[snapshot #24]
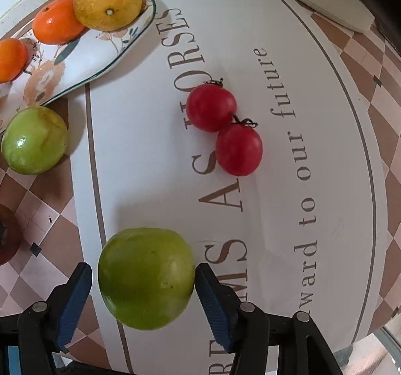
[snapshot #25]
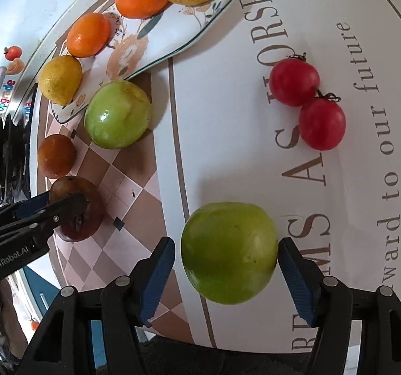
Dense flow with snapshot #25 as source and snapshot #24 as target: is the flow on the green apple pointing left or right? left
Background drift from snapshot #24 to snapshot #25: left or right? right
